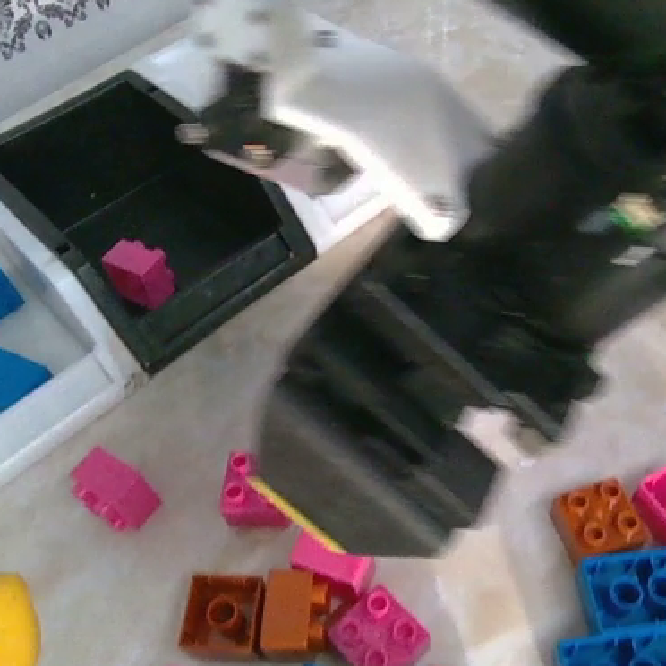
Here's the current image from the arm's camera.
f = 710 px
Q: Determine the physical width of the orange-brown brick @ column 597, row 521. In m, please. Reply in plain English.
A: The orange-brown brick @ column 597, row 521: about 0.035 m.
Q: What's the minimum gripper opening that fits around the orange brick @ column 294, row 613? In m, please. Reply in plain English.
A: Close to 0.026 m.
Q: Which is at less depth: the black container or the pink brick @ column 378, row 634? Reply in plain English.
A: Pretty sure it's the pink brick.
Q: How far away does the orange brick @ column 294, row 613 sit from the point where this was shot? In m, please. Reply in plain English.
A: Roughly 0.288 m.
